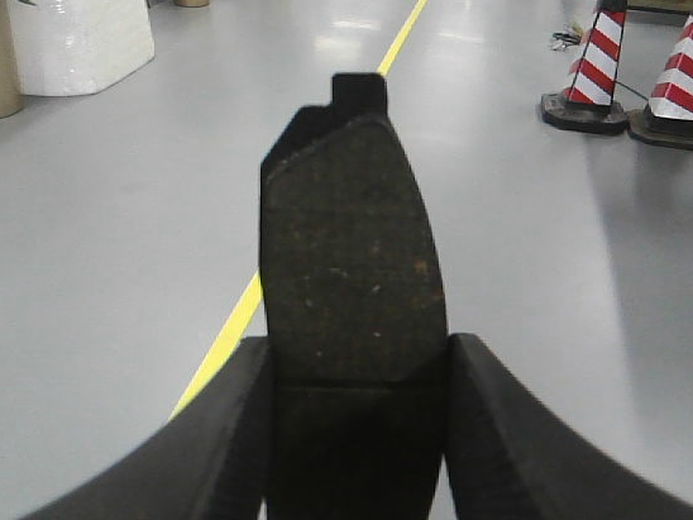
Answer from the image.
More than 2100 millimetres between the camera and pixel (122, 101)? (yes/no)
yes
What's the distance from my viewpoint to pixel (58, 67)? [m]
Depth: 2.74 metres.
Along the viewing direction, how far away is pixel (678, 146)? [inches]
103 inches or so.
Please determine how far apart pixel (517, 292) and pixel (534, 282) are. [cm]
About 8 centimetres.
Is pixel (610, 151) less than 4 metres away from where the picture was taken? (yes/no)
yes
